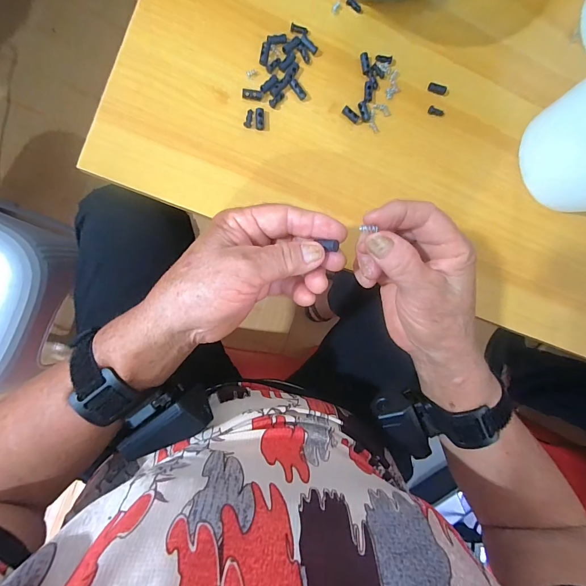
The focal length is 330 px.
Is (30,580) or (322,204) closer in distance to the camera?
(30,580)

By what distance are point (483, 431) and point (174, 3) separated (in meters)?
0.437

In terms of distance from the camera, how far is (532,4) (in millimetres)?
352

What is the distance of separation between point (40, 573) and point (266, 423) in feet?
0.495

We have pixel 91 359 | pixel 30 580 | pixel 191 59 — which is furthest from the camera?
pixel 191 59

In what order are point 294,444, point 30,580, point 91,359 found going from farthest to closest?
point 294,444
point 91,359
point 30,580

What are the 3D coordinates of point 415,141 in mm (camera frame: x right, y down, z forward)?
(126, -156, 338)

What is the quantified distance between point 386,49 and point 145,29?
0.226 meters

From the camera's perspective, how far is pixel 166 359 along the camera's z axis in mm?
218

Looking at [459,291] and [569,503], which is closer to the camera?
[459,291]

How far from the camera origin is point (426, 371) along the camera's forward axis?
252mm

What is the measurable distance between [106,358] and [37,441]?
2.67 inches

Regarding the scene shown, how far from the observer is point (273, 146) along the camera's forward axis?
1.025 ft

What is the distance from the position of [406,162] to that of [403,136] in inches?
1.02

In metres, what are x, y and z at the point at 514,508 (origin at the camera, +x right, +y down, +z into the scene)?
(0.171, 0.167, 0.254)

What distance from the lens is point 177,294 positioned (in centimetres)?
19.5

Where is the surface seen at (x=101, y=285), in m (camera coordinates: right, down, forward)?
(-0.178, -0.007, 0.306)

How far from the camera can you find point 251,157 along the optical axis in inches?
12.13

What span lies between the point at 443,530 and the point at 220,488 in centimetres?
13.5

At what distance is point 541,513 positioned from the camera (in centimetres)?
24.8

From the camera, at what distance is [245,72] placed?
0.303 metres

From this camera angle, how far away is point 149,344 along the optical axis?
0.663ft

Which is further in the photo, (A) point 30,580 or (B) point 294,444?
(B) point 294,444
